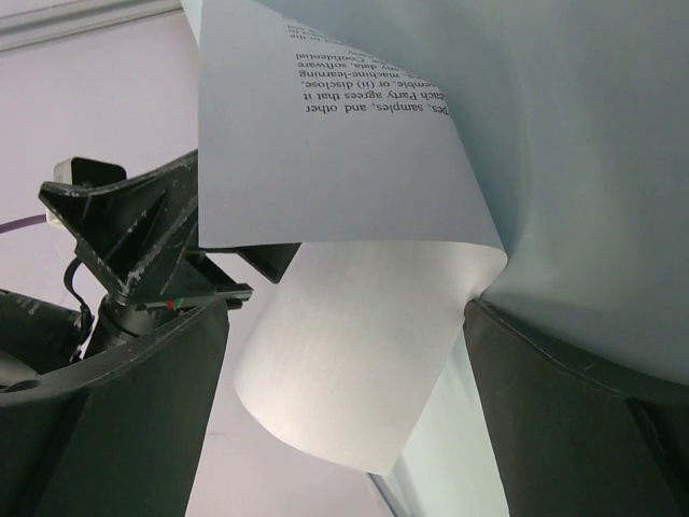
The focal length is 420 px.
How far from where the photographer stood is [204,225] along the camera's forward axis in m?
0.098

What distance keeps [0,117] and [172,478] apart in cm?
63.5

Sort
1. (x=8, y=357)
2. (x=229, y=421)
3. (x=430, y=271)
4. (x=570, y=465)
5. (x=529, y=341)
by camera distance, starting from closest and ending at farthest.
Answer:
(x=570, y=465) → (x=529, y=341) → (x=430, y=271) → (x=8, y=357) → (x=229, y=421)

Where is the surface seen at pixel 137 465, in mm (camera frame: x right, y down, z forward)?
(-44, 43, 87)

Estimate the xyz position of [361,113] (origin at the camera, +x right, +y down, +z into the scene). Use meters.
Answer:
(0.003, -0.041, 0.116)

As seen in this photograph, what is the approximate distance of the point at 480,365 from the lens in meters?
0.135

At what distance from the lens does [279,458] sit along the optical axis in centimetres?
69.9

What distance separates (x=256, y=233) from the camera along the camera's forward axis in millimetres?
98

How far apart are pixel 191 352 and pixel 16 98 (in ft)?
2.027

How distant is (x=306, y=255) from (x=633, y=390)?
0.332ft

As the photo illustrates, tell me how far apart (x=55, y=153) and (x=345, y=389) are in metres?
0.594

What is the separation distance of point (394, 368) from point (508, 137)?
0.278 feet

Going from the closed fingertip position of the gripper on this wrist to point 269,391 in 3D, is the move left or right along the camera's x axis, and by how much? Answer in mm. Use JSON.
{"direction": "left", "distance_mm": 29}

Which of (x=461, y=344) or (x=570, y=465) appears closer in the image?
(x=570, y=465)

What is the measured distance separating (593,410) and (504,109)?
0.226 ft

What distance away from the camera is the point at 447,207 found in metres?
0.107

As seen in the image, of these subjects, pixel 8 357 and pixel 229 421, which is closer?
pixel 8 357

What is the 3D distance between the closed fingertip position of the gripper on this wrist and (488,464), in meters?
0.114

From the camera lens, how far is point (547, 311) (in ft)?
0.380

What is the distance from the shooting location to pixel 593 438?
0.072 metres

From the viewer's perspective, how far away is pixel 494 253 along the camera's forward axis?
122 millimetres

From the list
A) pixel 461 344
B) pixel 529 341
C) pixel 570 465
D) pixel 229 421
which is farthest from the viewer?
pixel 229 421

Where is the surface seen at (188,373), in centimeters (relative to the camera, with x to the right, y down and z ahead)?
(-4.4, 3.0, 11.4)

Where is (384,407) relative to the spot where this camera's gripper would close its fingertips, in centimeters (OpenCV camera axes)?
(1.4, 3.6, 0.3)

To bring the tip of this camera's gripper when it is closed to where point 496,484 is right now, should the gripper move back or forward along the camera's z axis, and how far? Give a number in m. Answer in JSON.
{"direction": "forward", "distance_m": 0.046}

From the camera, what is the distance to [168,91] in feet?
1.939

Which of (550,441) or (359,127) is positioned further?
(359,127)
